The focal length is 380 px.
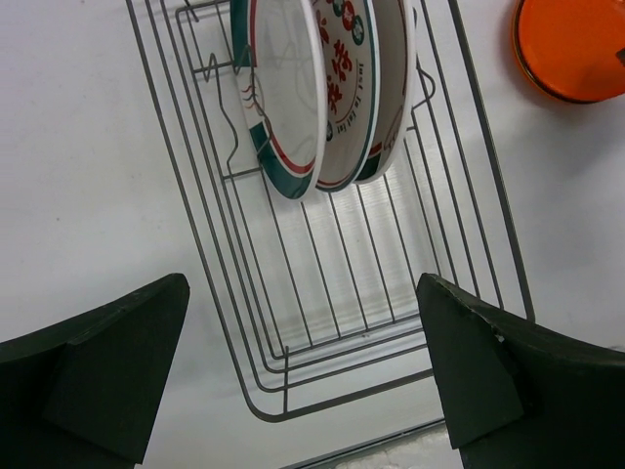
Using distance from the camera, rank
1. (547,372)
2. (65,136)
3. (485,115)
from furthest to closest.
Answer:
(485,115) → (65,136) → (547,372)

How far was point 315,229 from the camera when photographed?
407mm

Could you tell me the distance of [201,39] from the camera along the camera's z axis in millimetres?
391

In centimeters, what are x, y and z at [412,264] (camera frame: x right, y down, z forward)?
(10.7, 2.7, 41.8)

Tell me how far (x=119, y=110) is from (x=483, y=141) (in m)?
0.390

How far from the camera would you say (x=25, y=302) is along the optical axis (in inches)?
15.17

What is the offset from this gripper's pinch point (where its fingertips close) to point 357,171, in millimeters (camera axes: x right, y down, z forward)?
(36, -64, 119)

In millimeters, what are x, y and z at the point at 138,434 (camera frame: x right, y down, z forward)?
(-51, 57, 110)

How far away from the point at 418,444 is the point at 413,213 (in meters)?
0.258

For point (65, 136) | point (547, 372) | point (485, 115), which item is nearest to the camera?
point (547, 372)

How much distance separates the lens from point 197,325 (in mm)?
401

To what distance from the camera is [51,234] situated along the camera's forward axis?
1.264 ft

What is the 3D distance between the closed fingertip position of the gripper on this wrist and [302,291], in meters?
0.262

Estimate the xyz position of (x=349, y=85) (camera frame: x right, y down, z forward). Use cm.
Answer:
(2.6, -11.6, 28.6)

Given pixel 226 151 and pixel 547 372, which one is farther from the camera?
pixel 226 151

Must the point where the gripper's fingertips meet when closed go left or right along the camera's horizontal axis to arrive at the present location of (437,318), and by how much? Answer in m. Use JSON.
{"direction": "right", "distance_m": 0.046}

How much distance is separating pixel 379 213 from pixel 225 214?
0.164m

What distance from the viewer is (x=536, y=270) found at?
43.3cm

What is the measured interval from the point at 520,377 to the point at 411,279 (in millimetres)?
350

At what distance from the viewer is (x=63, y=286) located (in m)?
0.388

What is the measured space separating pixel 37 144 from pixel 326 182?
0.985 ft

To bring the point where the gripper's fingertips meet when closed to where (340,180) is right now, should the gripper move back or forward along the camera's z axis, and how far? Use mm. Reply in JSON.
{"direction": "forward", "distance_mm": 149}

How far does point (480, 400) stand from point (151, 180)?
0.379 m

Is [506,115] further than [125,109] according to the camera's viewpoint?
Yes

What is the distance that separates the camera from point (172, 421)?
403 millimetres

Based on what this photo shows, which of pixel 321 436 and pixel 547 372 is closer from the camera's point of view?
pixel 547 372

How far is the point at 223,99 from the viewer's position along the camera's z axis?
39.4 centimetres
